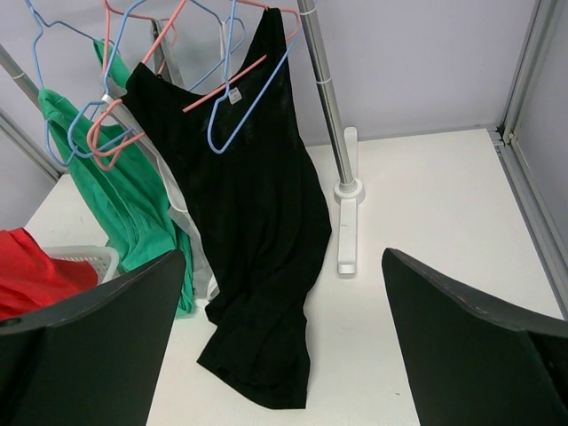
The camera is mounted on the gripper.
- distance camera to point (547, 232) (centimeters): 56.4
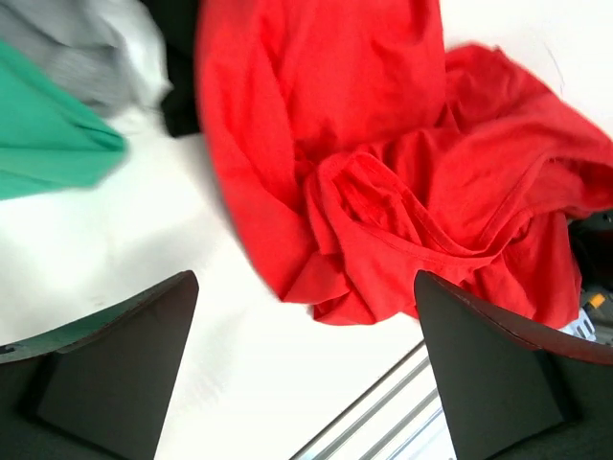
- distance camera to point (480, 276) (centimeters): 32.4
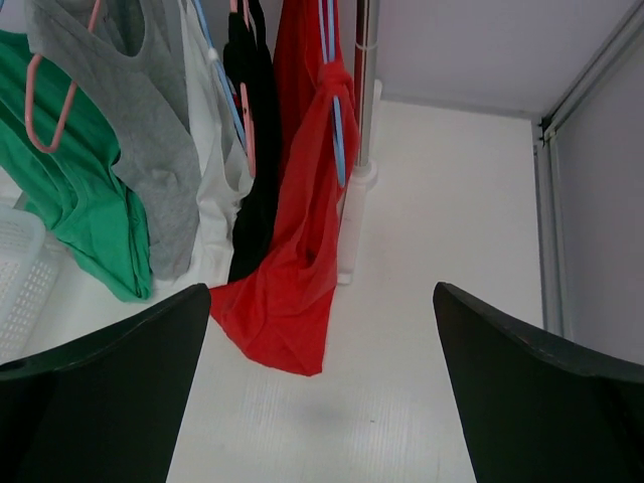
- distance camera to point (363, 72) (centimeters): 42.2
